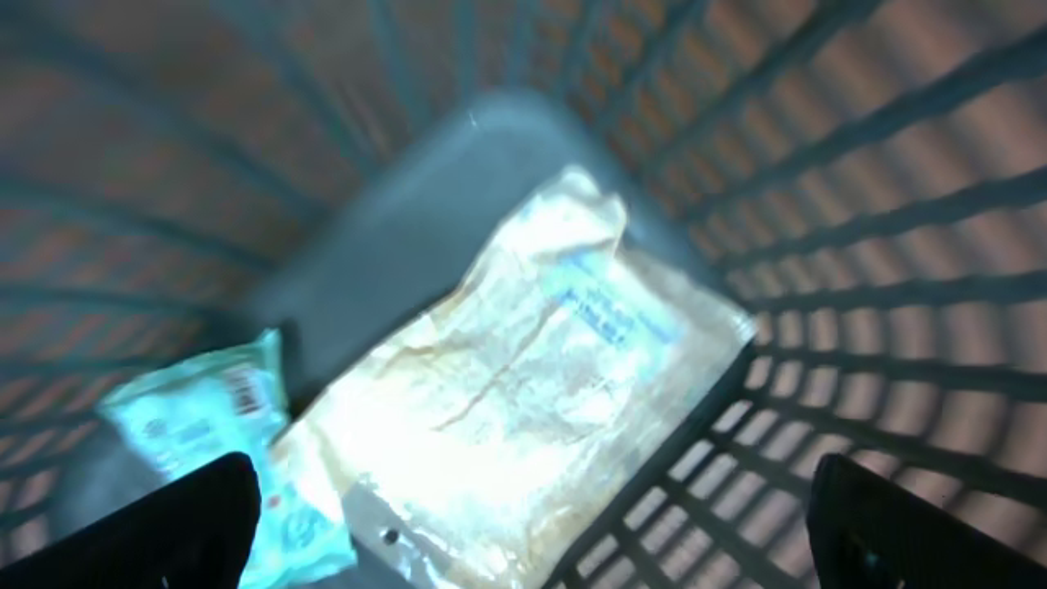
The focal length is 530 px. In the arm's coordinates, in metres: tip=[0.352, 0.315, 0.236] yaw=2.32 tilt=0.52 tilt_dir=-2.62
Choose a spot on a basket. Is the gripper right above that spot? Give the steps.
Basket: pixel (812, 133)
Going straight down, the gripper lands at: (478, 375)
Gap right in the image ~ 0.111 m
Gap up in the image ~ 0.096 m
Image right, in the arm's axes = (cos(yaw), sin(yaw)) = (cos(2.32), sin(2.32)) = (-0.681, 0.732)
Image up, in the arm's axes = (-sin(yaw), cos(yaw)) = (-0.732, -0.681)
Move = gap right * image right + gap up * image up = 0.111 * (-0.681, 0.732) + 0.096 * (-0.732, -0.681) = (-0.146, 0.016) m
New position = tip + move = (0.352, 0.315) + (-0.146, 0.016) = (0.206, 0.331) m
Length of the move = sqrt((-0.146)**2 + 0.016**2) = 0.147 m
Lined up (within 0.02 m)? 0.147 >= 0.02, so no
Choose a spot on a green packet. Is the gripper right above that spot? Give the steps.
Green packet: pixel (202, 409)
Going straight down, the gripper lands at: (478, 375)
Gap right in the image ~ -0.138 m
Gap up in the image ~ -0.016 m
Image right, in the arm's axes = (cos(yaw), sin(yaw)) = (cos(2.32), sin(2.32)) = (-0.681, 0.732)
Image up, in the arm's axes = (-sin(yaw), cos(yaw)) = (-0.732, -0.681)
Move = gap right * image right + gap up * image up = -0.138 * (-0.681, 0.732) + (-0.016) * (-0.732, -0.681) = (0.106, -0.090) m
New position = tip + move = (0.352, 0.315) + (0.106, -0.090) = (0.458, 0.225) m
Length of the move = sqrt(0.106**2 + (-0.090)**2) = 0.139 m
Lined up (within 0.02 m)? 0.139 >= 0.02, so no
